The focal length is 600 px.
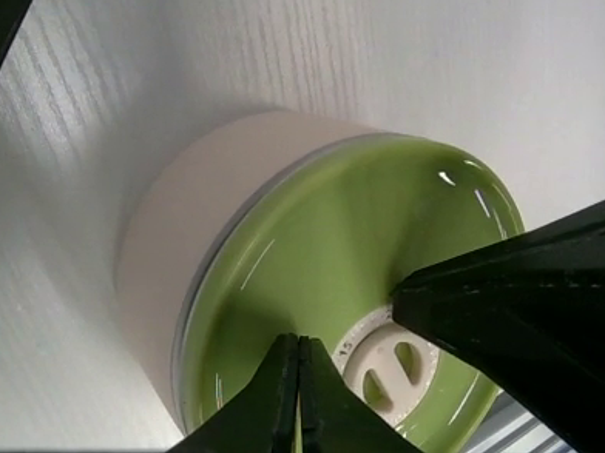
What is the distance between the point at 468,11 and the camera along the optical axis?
240 mm

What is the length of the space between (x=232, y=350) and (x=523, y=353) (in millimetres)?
68

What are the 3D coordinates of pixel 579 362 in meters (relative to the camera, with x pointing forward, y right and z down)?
(0.127, 0.060, 0.030)

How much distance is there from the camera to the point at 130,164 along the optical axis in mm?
187

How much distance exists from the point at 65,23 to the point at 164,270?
0.073m

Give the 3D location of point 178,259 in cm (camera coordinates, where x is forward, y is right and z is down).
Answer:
(15.2, -3.1, 0.9)

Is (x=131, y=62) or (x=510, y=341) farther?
(x=131, y=62)

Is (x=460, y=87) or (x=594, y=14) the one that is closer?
(x=460, y=87)

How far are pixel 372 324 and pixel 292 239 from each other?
39mm

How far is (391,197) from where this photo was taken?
154 mm

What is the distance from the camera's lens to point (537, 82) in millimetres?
274

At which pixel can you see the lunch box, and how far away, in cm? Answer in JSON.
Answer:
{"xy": [161, 253], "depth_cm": 16.3}

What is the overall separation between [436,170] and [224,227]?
5.7cm

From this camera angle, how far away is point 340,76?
0.218m

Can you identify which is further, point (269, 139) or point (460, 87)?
point (460, 87)

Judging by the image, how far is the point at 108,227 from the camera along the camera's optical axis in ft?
0.621

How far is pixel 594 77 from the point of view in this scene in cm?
29.4

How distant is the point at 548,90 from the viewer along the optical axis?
27.9cm
